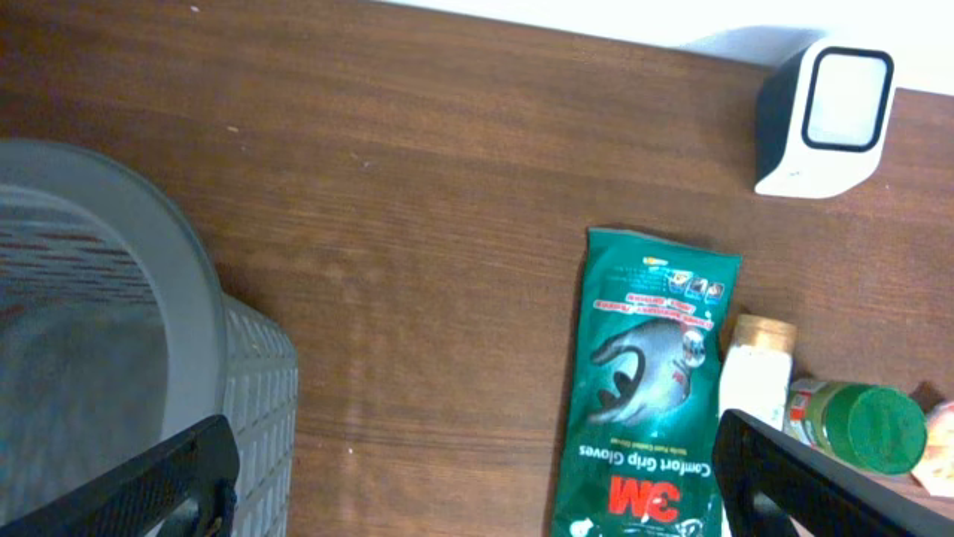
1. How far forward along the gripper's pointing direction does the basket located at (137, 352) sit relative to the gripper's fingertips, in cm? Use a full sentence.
Along where the gripper points, the separation between its tips and the basket located at (137, 352) is 25.4 centimeters.
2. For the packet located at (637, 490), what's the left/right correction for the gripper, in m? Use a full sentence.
Measured left/right from the fingertips, the packet located at (637, 490) sits 0.133 meters to the right.
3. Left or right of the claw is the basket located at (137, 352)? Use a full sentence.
Relative to my fingers, the basket located at (137, 352) is on my left.
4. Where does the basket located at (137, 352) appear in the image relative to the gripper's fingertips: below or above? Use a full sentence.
The basket located at (137, 352) appears above the gripper's fingertips in the image.
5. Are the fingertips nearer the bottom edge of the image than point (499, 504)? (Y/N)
N.
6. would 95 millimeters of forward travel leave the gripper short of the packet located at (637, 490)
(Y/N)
Y
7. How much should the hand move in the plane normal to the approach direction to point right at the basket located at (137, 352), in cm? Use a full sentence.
The sideways and vertical offset from the gripper's axis to the basket located at (137, 352) is 28.2 centimeters to the left and 16.4 centimeters down.
